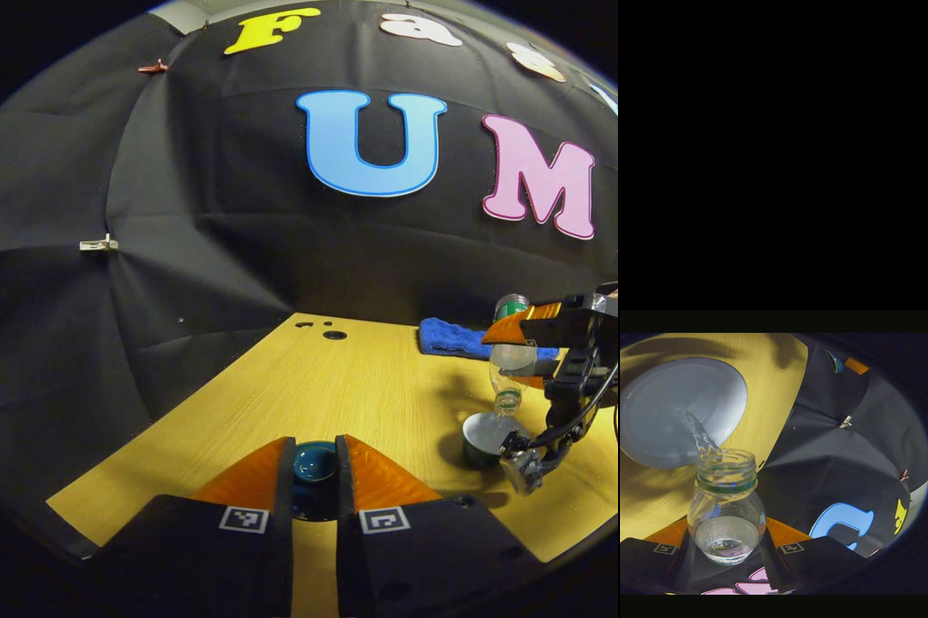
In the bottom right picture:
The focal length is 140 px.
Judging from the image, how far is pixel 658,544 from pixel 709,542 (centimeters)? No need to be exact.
Around 4 cm.

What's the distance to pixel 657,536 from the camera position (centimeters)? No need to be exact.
Maybe 6 cm.

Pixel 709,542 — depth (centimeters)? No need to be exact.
It's 8 cm away.

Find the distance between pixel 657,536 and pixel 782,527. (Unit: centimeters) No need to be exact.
It's about 11 cm.

